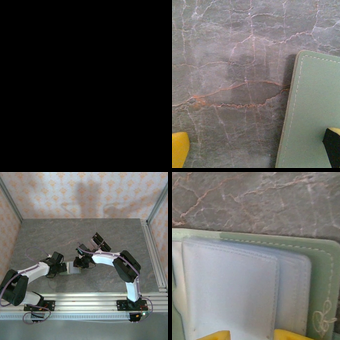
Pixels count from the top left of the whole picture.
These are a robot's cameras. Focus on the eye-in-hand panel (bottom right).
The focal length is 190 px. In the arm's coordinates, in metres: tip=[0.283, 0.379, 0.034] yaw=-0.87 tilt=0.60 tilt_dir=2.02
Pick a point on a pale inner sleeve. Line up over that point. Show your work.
Pale inner sleeve: pixel (229, 283)
Spot straight below the gripper: (254, 334)
Error right in the image ≈ -0.015 m
Error up in the image ≈ 0.026 m
Image right, in the arm's axes = (cos(yaw), sin(yaw)) = (cos(-0.87), sin(-0.87)) = (0.645, -0.764)
Image up, in the arm's axes = (-sin(yaw), cos(yaw)) = (0.764, 0.645)
Move = error right × image right + error up × image up = -0.015 × (0.645, -0.764) + 0.026 × (0.764, 0.645) = (0.010, 0.028) m
Target = tip + move = (0.283, 0.379) + (0.010, 0.028) = (0.293, 0.407) m
Distance to move = √(0.010² + 0.028²) = 0.030 m
Already lined up (within 0.02 m)? 0.030 ≥ 0.02, so no
